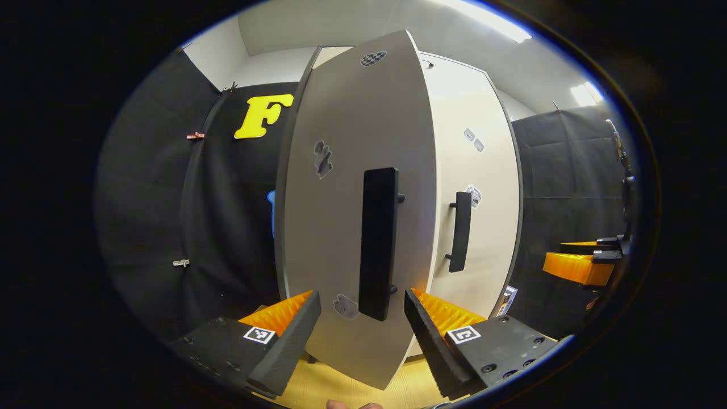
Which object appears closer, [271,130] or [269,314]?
[269,314]

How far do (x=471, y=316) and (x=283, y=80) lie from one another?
1300 mm

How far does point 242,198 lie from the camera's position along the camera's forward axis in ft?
2.33

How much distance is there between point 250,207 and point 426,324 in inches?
33.44

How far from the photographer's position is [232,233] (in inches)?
27.12

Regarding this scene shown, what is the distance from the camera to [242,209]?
0.71 meters

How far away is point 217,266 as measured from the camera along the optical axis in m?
0.65

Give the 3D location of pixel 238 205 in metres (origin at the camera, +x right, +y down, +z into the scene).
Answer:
(-0.573, -0.008, 0.705)

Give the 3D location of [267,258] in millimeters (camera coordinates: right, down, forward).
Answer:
(-443, 268, 736)

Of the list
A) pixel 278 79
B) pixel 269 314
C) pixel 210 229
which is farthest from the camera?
pixel 278 79

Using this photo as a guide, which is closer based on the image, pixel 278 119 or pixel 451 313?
pixel 451 313

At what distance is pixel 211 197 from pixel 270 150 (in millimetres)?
400

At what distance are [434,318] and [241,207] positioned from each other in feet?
2.85

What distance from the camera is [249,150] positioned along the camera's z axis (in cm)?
71.9

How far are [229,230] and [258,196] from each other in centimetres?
23.6

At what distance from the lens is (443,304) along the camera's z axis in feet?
0.35

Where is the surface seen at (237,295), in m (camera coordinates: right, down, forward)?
(-0.649, 0.519, 0.676)

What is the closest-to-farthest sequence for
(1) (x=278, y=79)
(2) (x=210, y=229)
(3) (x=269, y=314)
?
(3) (x=269, y=314), (2) (x=210, y=229), (1) (x=278, y=79)

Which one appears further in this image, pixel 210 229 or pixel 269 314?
pixel 210 229

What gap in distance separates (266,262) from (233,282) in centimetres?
25.1

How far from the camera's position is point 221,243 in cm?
66.5

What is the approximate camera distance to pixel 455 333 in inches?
2.46

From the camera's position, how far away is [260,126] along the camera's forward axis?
2.409 ft
